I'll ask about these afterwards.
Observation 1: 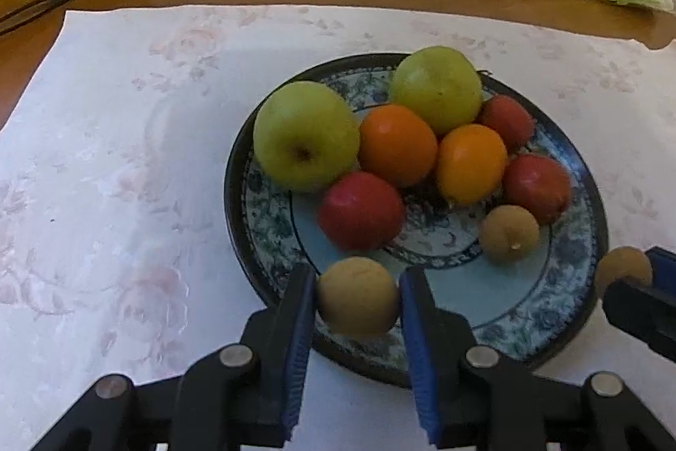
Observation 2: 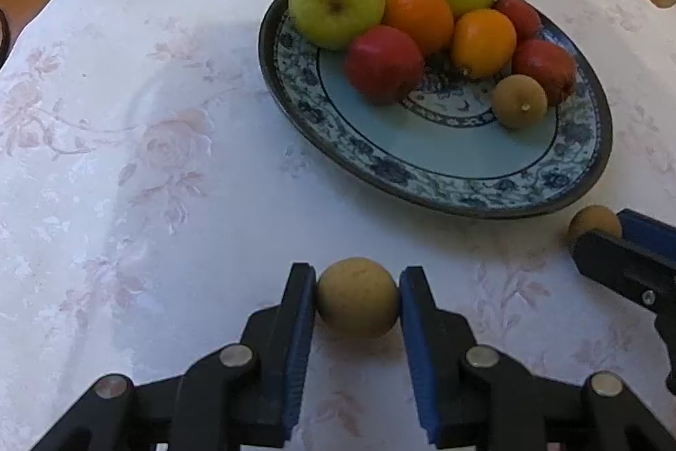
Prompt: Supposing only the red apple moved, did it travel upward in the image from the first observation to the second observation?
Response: yes

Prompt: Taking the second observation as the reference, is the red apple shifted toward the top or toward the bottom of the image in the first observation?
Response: toward the bottom

